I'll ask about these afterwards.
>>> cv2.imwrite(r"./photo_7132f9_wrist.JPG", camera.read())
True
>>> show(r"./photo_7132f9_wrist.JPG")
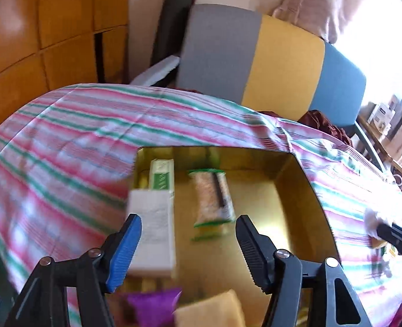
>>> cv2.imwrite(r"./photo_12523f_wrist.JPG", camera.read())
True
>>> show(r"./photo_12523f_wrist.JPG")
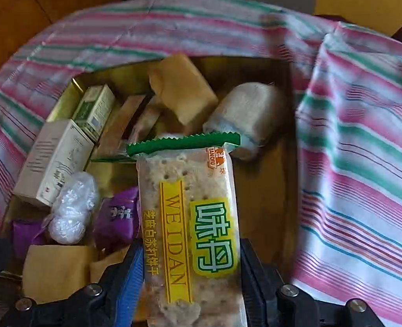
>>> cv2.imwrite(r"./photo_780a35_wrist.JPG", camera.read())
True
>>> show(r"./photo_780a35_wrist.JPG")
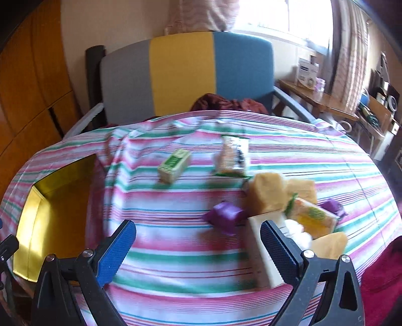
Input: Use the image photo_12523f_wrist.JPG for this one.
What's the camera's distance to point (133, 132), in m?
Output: 0.234 m.
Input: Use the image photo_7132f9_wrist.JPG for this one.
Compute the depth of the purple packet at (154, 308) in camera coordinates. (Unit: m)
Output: 0.126 m.
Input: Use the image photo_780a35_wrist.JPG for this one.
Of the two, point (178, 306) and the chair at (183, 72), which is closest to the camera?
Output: Point (178, 306).
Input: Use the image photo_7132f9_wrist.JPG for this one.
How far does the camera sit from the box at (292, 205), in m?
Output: 0.292 m.
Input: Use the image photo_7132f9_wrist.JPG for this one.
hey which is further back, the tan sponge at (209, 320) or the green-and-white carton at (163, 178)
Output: The green-and-white carton.
